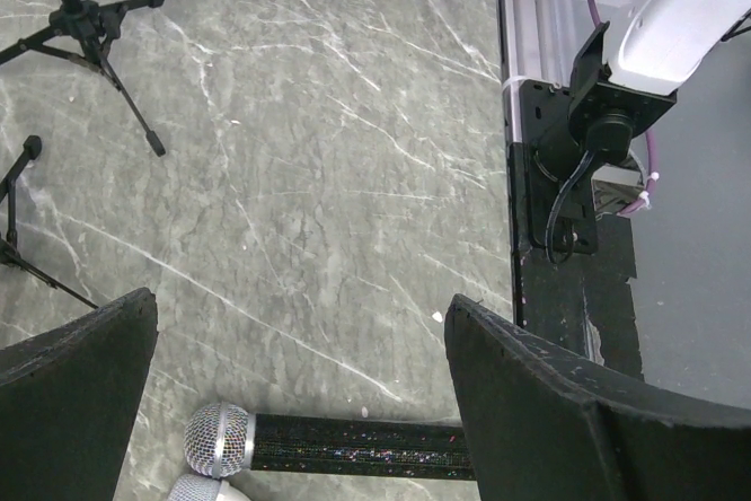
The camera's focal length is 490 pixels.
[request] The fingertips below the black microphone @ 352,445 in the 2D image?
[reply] No.
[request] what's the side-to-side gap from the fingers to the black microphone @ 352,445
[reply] Right: 2.8cm.
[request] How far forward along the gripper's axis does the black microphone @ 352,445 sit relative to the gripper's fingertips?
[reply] 3.0cm.
